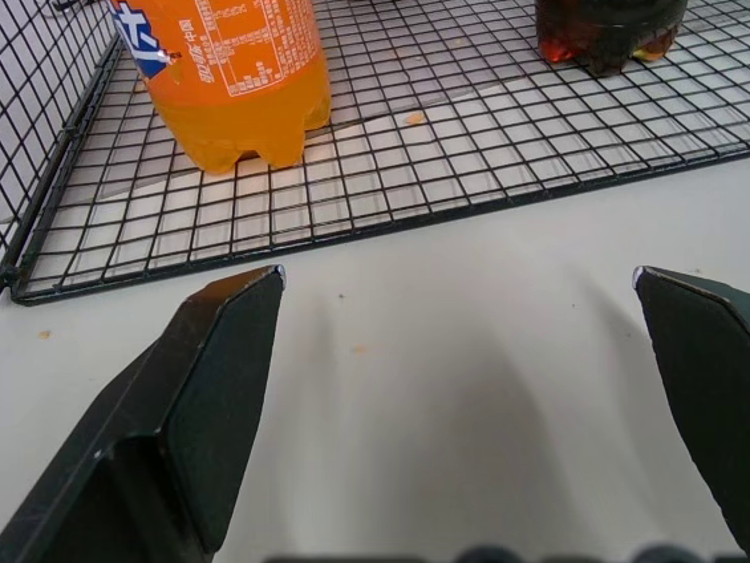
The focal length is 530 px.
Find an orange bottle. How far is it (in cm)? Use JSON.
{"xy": [213, 13], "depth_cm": 16.1}
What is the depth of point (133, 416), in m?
0.060
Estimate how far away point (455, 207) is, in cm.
18.0
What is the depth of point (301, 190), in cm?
19.9
